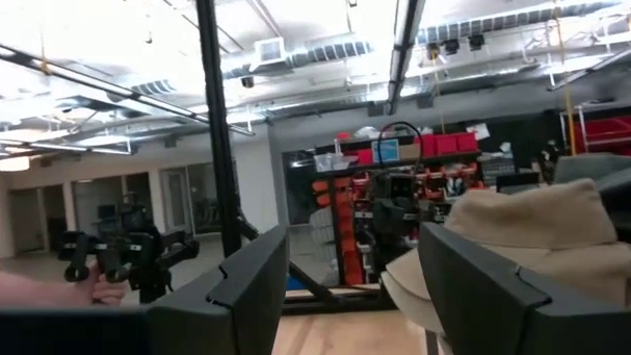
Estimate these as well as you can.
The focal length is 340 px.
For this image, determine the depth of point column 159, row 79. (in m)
4.558 m.
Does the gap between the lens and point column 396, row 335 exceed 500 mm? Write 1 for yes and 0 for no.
1
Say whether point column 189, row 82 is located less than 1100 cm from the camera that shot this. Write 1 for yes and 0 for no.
1
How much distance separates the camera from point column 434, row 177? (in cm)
231.2 cm.
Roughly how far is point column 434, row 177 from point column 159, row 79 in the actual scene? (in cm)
392.2 cm.
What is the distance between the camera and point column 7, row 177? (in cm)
498.5 cm.
